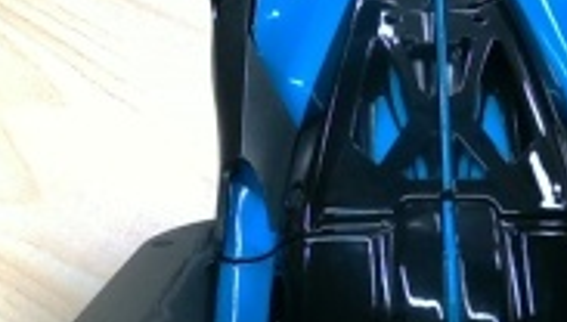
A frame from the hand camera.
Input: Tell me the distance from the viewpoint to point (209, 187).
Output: 144mm
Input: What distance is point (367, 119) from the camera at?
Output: 83mm
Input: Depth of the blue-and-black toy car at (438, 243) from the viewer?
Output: 76mm
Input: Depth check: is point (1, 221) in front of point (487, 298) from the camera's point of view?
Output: no
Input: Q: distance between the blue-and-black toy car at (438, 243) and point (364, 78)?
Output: 23mm
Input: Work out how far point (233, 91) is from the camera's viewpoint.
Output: 90mm
